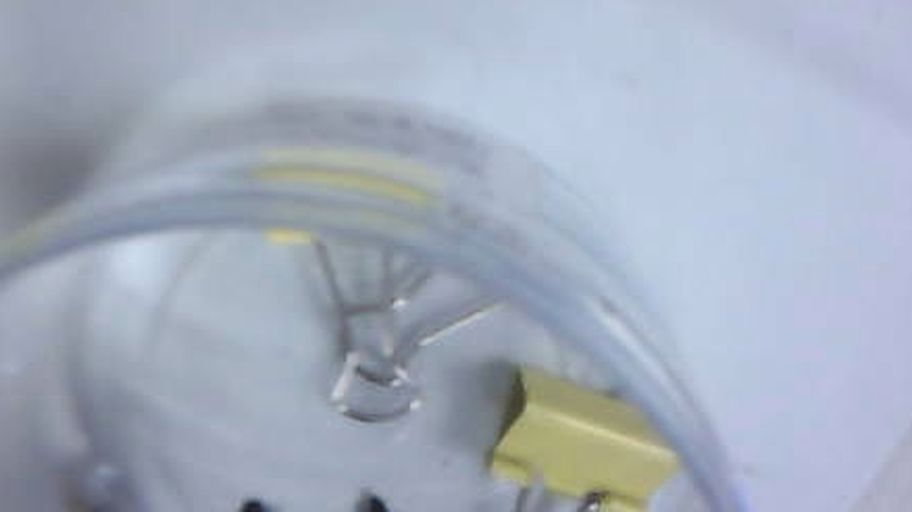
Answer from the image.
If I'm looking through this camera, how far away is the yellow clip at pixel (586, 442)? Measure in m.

0.147

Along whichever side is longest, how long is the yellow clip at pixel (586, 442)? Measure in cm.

2.6

